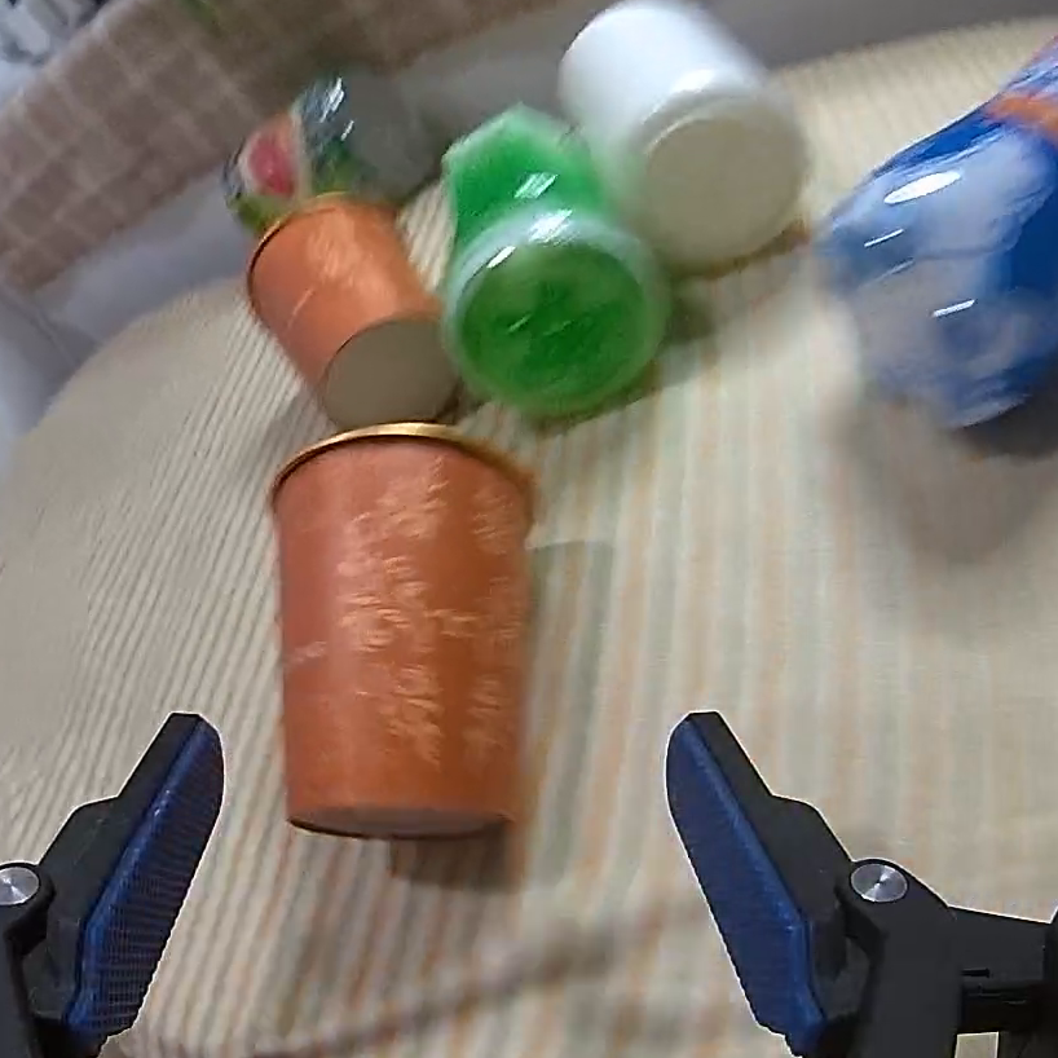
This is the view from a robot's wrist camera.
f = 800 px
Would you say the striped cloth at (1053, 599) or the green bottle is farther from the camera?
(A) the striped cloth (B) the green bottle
B

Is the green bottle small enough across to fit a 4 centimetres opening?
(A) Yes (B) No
B

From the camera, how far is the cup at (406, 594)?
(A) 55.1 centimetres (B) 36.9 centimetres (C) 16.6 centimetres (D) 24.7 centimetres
C

